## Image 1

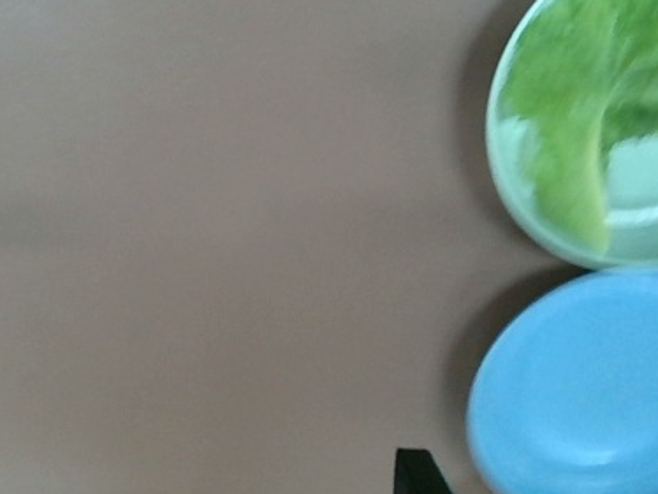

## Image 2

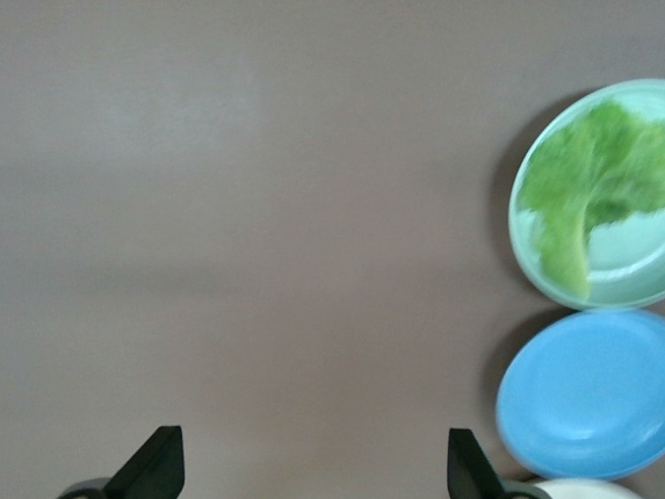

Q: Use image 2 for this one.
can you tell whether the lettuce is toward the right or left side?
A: Right
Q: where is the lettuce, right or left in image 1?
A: Right
